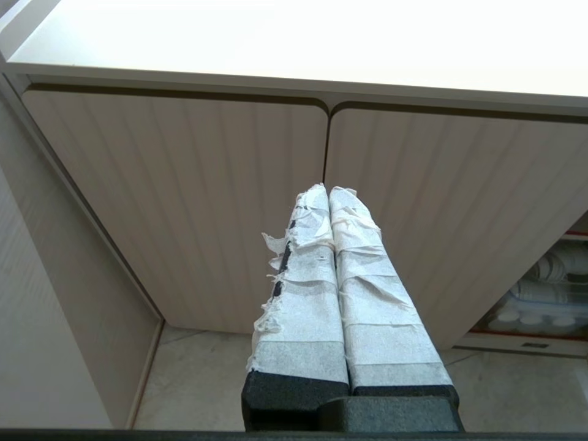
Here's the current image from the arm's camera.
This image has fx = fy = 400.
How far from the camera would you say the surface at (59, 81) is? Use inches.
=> Approximately 20.4 in.
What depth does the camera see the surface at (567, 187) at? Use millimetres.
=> I'd estimate 572 mm.
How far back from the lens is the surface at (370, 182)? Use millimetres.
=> About 613 mm.
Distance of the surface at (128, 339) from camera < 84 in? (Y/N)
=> Y
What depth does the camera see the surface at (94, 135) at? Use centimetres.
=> 57.6 cm.
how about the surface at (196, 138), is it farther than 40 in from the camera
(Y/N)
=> N
